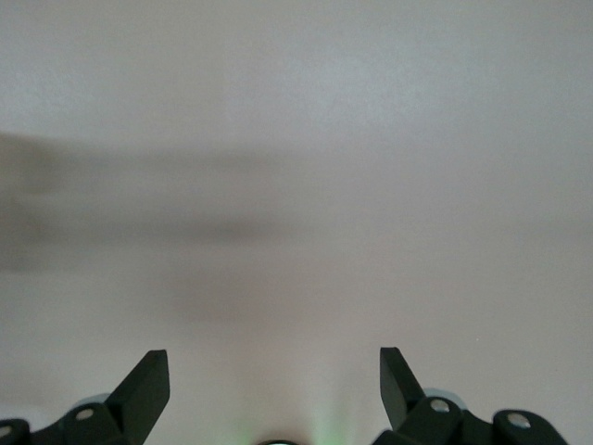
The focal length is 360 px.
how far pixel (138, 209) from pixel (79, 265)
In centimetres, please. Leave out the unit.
14.4
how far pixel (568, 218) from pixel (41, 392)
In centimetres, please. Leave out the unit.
95.5
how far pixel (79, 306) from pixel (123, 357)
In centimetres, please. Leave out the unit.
11.8
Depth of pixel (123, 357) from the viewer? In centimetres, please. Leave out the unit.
62.8
